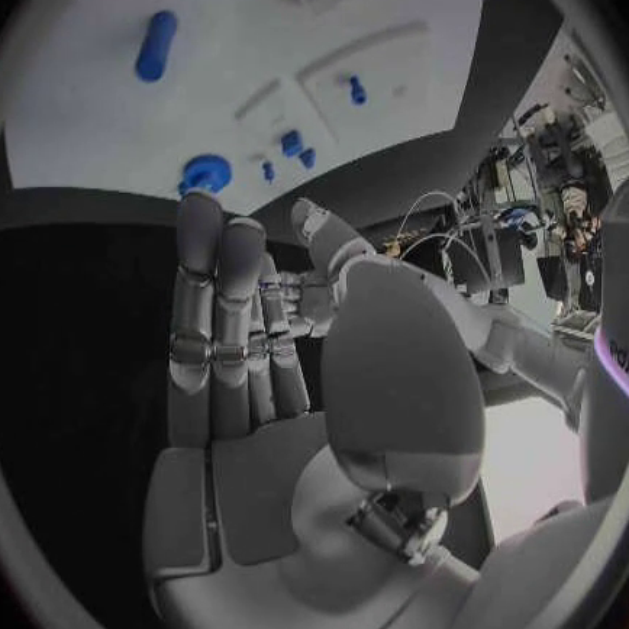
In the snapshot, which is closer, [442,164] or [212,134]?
[212,134]

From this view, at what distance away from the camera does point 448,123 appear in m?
0.175

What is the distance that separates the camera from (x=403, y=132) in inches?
7.82

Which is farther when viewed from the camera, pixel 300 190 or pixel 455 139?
pixel 300 190

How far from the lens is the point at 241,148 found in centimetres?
18.2

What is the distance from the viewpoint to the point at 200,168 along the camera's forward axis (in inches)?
6.89

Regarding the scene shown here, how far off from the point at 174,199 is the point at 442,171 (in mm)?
502

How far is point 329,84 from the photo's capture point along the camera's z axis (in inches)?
4.85

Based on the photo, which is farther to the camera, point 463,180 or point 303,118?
point 463,180

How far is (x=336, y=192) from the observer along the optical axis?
0.373 m

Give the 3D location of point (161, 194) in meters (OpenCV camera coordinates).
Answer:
(-0.215, -0.132, 0.199)

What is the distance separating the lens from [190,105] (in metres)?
0.105

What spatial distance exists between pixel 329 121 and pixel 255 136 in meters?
0.083

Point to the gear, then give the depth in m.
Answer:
[203, 176], 0.186 m

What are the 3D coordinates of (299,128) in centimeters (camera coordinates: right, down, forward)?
(-1.6, -16.3, 17.3)

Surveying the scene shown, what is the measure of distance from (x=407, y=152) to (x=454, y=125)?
8.6cm

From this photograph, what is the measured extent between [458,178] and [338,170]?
322 millimetres

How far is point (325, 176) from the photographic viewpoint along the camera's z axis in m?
0.299
